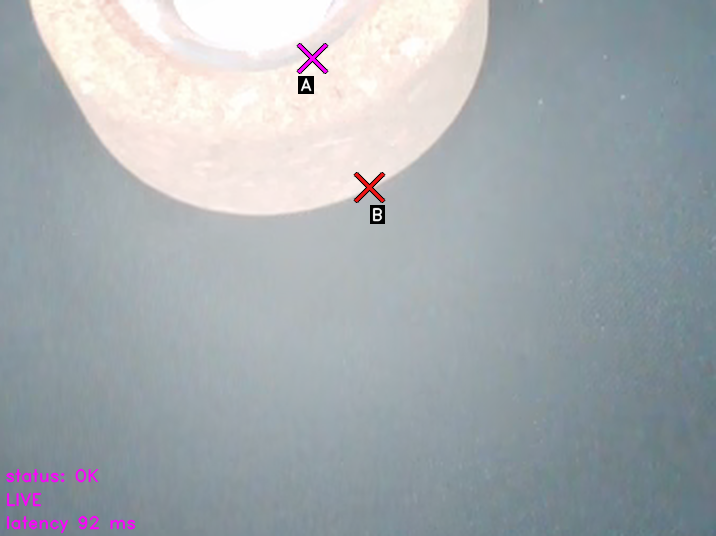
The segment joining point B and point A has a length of 3.1 cm.
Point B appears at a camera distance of 22.8 cm.
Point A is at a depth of 20.6 cm.
